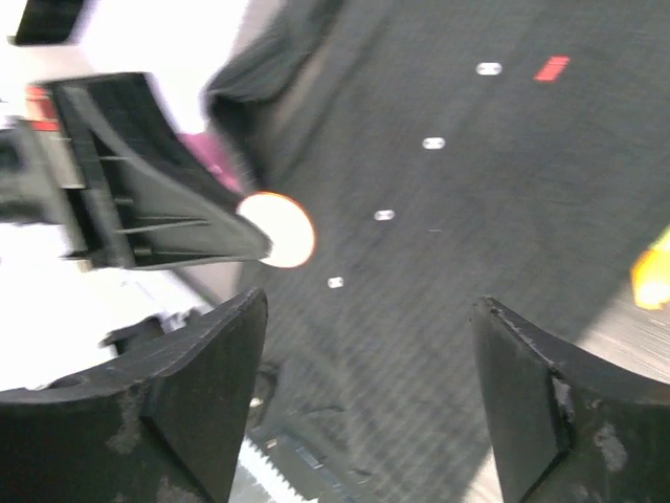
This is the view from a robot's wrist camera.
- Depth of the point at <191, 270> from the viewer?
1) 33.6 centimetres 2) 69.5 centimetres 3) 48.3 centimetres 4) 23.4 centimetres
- 2
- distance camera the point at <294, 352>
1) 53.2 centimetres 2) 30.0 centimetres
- 1
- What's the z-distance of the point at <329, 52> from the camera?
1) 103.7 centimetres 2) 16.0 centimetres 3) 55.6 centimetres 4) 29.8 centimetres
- 3
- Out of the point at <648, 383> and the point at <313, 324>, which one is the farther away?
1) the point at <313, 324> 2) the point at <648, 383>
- 1
